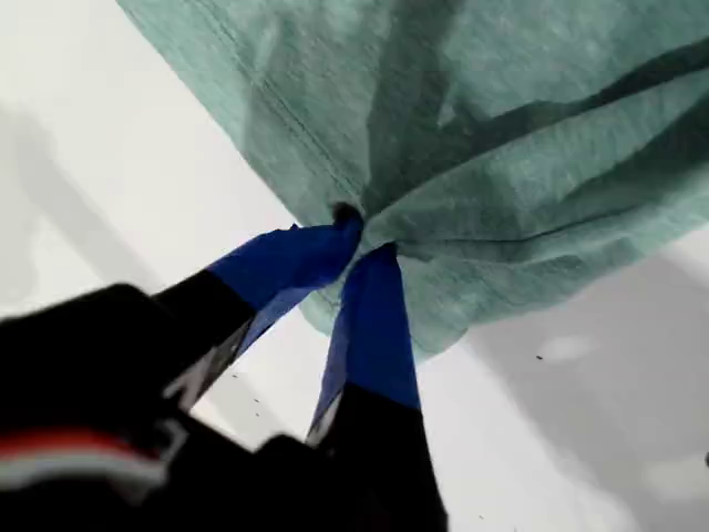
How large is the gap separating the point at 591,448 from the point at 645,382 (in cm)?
3.4

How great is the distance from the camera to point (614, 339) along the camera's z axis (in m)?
0.144

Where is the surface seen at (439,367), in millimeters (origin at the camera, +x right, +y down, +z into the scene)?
(29, 34, 181)

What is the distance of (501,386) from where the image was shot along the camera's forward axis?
17.2cm

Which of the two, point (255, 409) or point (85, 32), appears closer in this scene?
point (85, 32)

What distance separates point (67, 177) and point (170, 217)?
0.157 ft

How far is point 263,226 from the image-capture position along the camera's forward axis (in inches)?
7.10

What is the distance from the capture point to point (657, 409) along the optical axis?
0.493 feet

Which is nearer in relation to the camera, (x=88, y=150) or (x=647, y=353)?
(x=647, y=353)

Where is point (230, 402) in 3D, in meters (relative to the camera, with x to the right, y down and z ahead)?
(-0.056, 0.065, 0.257)

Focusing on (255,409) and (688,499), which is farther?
(255,409)

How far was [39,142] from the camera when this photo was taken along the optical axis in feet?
0.676

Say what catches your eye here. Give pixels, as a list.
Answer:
- t-shirt (532, 133)

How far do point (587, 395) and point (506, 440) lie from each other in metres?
0.038

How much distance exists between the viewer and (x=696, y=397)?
0.143m

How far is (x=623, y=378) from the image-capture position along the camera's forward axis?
150 millimetres

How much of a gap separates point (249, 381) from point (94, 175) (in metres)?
0.104

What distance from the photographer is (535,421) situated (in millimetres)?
174
